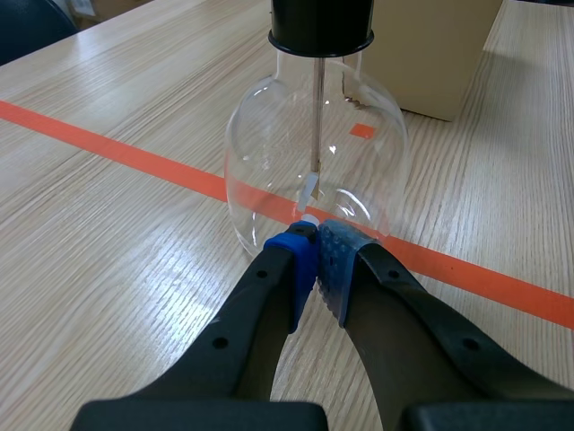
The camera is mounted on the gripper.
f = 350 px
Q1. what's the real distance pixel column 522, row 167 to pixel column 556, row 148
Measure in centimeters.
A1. about 4.4 cm

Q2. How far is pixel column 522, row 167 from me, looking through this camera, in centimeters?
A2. about 26.1 cm

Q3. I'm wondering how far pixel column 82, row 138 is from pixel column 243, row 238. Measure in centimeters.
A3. about 17.7 cm

